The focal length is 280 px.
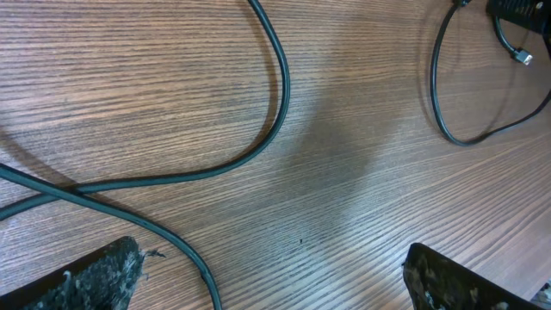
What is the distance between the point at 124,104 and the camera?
0.510 feet

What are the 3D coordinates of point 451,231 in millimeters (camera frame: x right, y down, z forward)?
(212, 91, 334)

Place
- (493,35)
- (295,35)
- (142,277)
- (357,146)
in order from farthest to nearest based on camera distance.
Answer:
(493,35) → (357,146) → (295,35) → (142,277)

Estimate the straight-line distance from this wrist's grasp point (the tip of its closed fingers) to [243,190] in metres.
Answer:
0.10

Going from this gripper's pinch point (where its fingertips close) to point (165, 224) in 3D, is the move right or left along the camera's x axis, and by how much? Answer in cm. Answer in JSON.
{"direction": "left", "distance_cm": 6.7}

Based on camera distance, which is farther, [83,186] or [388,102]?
[388,102]

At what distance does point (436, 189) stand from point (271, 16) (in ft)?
0.84

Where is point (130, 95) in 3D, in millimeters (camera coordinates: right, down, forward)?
(-82, -34, 157)

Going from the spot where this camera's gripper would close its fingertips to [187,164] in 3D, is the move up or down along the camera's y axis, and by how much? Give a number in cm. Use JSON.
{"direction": "up", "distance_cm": 2.9}

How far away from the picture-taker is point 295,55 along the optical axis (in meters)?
0.21

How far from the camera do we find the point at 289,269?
0.721 ft

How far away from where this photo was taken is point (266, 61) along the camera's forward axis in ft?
0.65

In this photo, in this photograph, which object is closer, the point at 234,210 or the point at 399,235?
the point at 234,210

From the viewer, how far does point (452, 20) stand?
1.003 feet

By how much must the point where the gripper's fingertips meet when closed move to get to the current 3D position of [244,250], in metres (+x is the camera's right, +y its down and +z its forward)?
(-0.021, 0.033, 0.104)

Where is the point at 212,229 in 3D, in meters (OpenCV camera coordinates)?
(-0.042, 0.049, 0.186)

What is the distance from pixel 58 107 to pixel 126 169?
4.5 centimetres

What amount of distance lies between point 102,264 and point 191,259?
0.362ft

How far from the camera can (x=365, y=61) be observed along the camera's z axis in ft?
0.80

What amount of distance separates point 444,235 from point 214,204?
0.28 meters

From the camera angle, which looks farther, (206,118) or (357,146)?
(357,146)

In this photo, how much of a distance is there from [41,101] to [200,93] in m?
0.08

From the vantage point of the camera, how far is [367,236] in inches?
10.27

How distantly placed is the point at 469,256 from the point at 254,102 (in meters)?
0.36

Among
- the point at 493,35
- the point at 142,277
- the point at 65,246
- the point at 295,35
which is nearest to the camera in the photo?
the point at 65,246

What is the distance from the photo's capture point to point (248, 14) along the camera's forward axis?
0.19 meters

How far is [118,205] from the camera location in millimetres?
157
